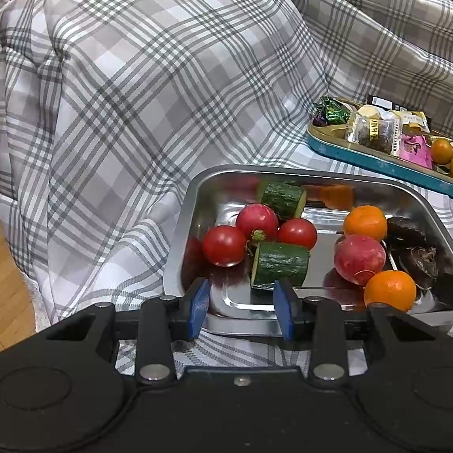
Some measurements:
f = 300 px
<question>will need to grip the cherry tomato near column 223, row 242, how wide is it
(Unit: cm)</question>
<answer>roughly 3.2 cm</answer>
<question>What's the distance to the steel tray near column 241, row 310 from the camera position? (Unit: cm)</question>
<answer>roughly 21.1 cm</answer>
